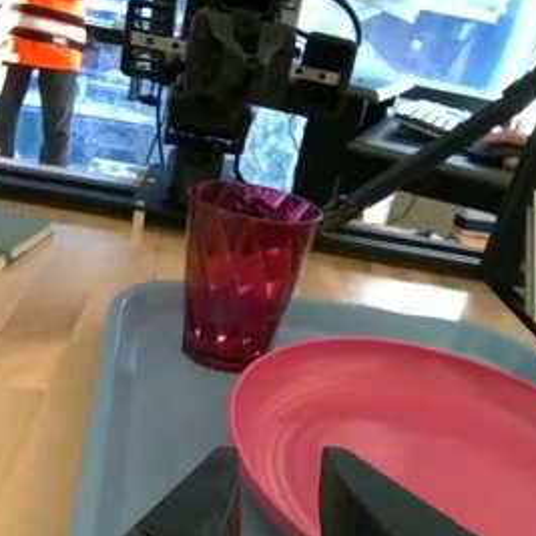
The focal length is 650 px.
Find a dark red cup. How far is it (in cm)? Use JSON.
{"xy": [253, 223], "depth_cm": 40.1}
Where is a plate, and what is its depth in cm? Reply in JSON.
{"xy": [484, 444], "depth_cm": 43.6}
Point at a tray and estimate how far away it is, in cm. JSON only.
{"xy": [159, 394], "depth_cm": 43.1}
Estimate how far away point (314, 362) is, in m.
0.441
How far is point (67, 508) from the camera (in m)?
0.326
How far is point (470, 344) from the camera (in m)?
0.549
